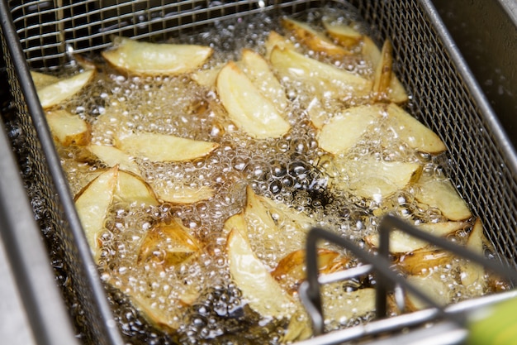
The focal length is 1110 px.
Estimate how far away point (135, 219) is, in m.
0.75
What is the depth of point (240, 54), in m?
0.87
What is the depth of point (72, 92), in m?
0.82
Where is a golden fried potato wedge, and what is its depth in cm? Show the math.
Pixel: (156, 57)
Edge pixels: (102, 55), (207, 59)
Size in pixels = sqrt((207 - 102)^2 + (59 - 55)^2) = 105 px
True size: about 8.0 cm
Depth = focal length * true size / size in pixels = 1110 * 8.0 / 105 = 84.6 cm
